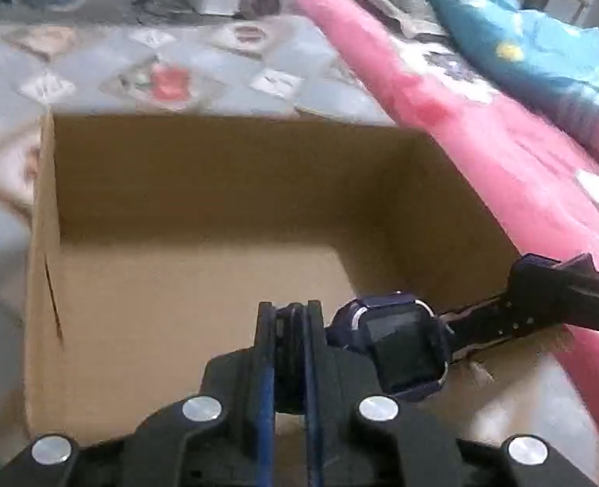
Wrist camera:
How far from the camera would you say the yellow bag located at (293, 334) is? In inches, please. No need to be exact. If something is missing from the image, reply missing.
missing

whether the open cardboard box located at (208, 202) is farther from the viewer than the spot at (248, 434)
If something is missing from the image, reply missing.
Yes.

depth of the spot at (281, 20)
In inches, please. No need to be exact.
29in.

Find the purple smartwatch. Give the pixel, then the depth in inches. If something is missing from the image, reply missing.
(397, 339), 6in

